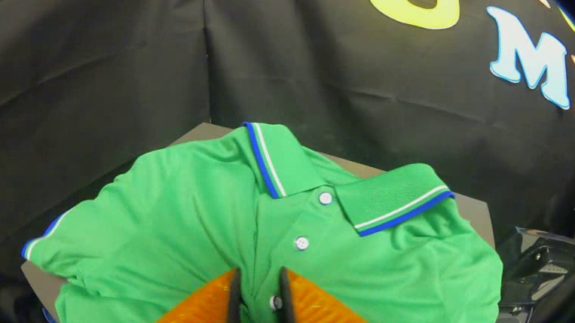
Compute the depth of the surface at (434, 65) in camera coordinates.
~57cm
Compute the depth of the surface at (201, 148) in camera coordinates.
~24cm
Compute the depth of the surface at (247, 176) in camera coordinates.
~21cm
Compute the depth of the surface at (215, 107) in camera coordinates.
~81cm
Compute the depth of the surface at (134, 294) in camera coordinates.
~11cm
